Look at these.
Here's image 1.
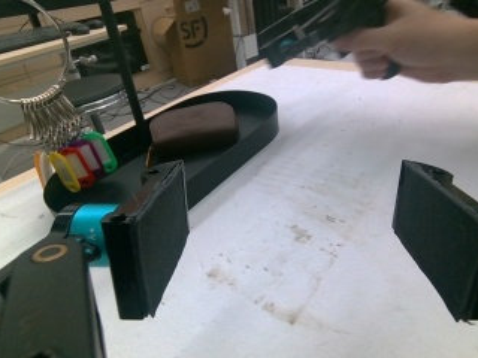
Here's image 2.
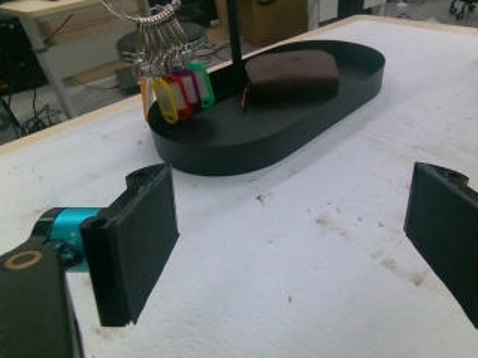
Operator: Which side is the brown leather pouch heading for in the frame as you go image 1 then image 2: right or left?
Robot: right
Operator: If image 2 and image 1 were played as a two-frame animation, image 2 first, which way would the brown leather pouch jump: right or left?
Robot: left
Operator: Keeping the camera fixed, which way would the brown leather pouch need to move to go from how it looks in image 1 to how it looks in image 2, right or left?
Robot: right
